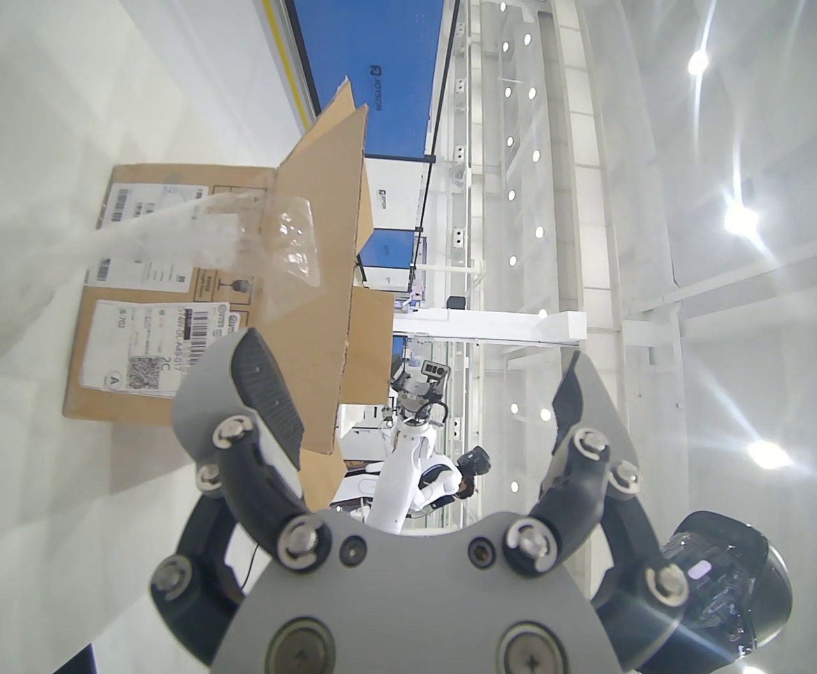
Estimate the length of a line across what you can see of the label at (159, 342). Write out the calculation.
Real size ≈ 7.6 cm
Edges: (159, 395), (160, 304)
Size in the image = sqrt((160 - 159)^2 + (395 - 304)^2) = 91 px
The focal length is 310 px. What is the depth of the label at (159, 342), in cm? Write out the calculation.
Depth = focal length * real size / size in the image = 310 * 7.6 / 91 = 25.9 cm
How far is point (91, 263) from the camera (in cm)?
24.9
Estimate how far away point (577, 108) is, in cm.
503.5
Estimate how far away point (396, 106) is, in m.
2.434
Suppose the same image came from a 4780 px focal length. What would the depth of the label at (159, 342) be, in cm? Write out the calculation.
Depth = focal length * real size / size in the image = 4780 * 7.6 / 91 = 399.2 cm
